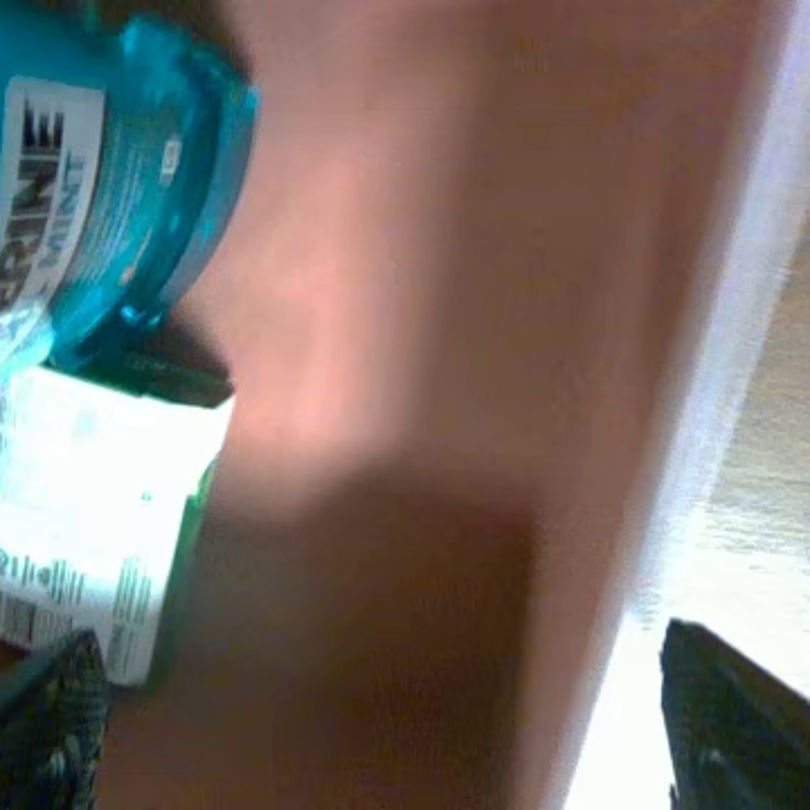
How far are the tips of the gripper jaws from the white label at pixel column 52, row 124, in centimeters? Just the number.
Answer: 8.3
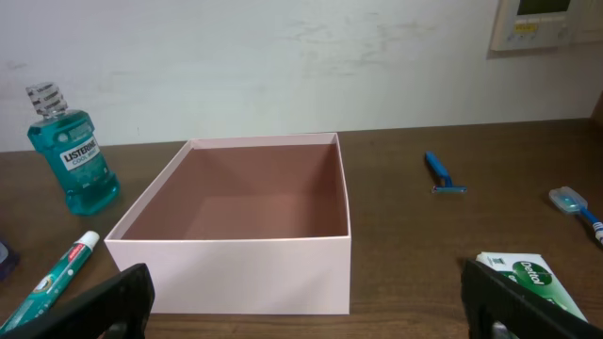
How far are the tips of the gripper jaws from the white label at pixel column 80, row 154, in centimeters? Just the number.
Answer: 42.5
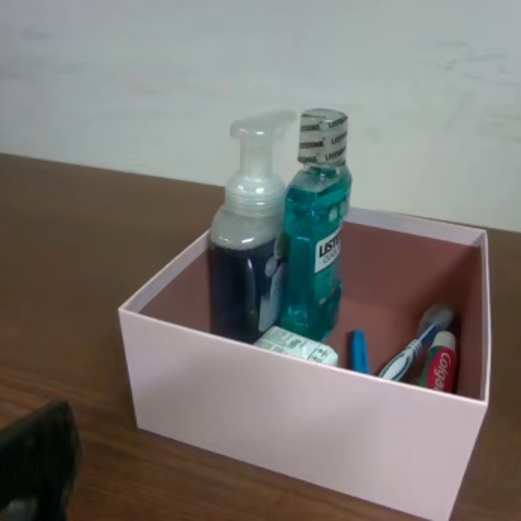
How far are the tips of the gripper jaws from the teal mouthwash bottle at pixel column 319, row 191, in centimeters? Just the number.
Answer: 23.1
